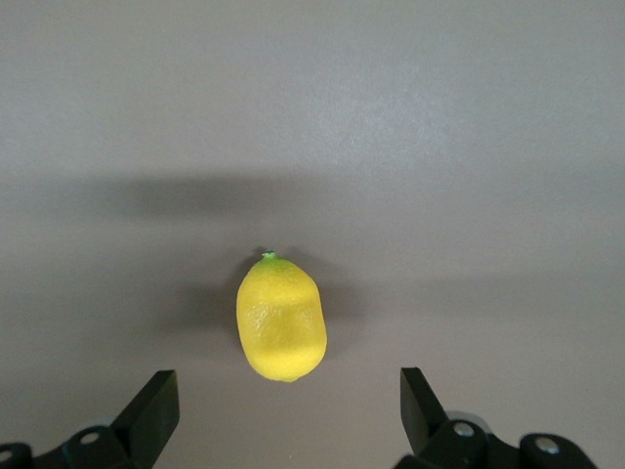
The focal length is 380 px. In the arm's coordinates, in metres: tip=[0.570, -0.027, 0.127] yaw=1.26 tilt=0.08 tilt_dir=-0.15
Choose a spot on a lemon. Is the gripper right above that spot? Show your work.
Lemon: at (280, 324)
Where the gripper would land: (295, 301)
Offset right in the image ≈ -0.010 m
Offset up in the image ≈ -0.013 m
Image right, in the arm's axes = (cos(yaw), sin(yaw)) = (cos(1.26), sin(1.26)) = (0.306, 0.952)
Image up, in the arm's axes = (-sin(yaw), cos(yaw)) = (-0.952, 0.306)
Move = offset right × image right + offset up × image up = -0.010 × (0.306, 0.952) + (-0.013) × (-0.952, 0.306) = (0.009, -0.013) m
Goal = tip + move = (0.570, -0.027) + (0.009, -0.013) = (0.579, -0.040) m
Distance to move = √(0.009² + (-0.013)²) = 0.016 m
Lined up (within 0.02 m)? 0.016 < 0.02, so yes
